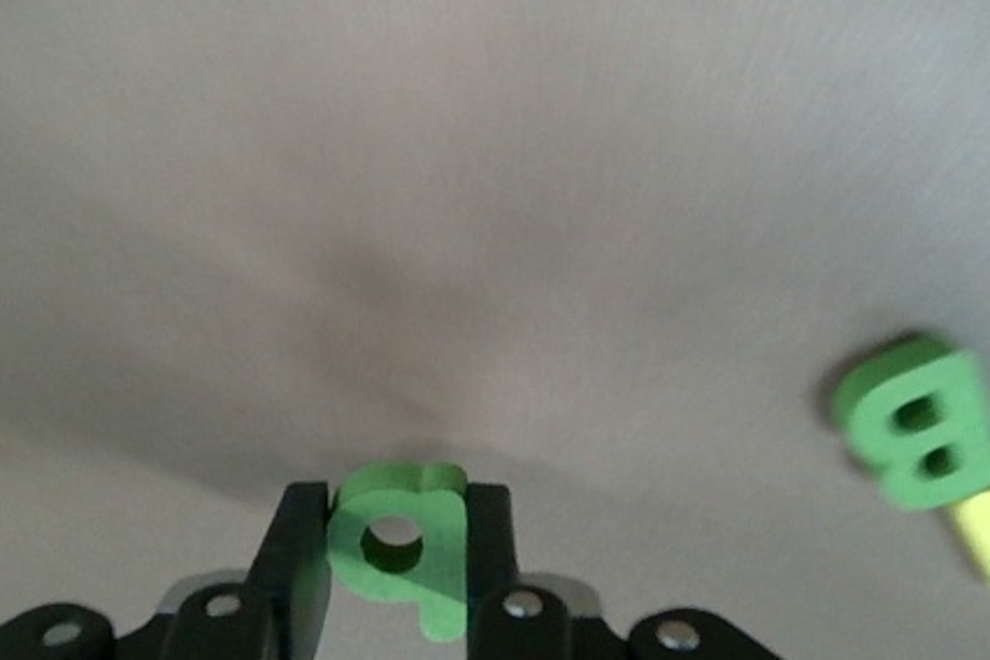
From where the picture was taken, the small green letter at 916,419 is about one hundred sixty-eight millimetres away.
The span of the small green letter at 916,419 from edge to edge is twenty-five millimetres.
